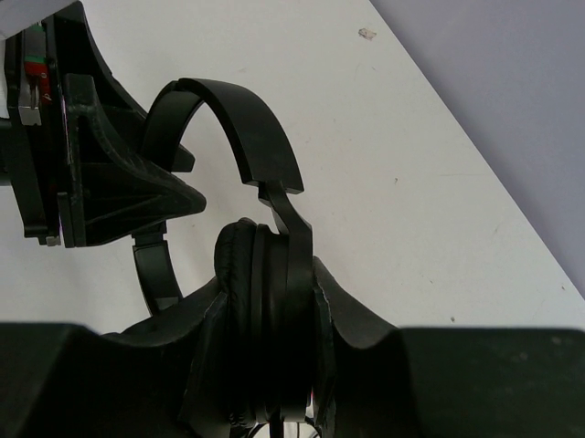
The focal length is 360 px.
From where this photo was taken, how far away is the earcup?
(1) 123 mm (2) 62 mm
1
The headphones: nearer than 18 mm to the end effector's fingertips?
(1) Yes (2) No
2
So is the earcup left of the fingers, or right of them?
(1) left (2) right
1
